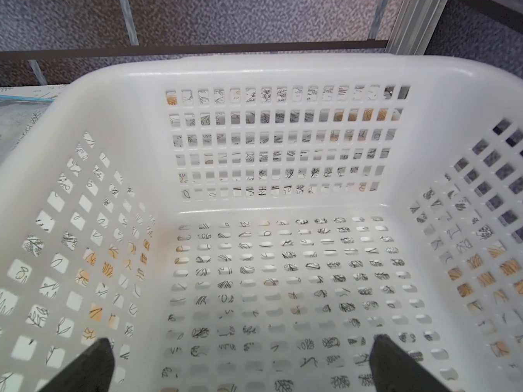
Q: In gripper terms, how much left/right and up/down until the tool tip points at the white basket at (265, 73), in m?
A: Right 0.017 metres and up 0.083 metres.
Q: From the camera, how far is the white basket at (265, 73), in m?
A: Roughly 0.177 metres.
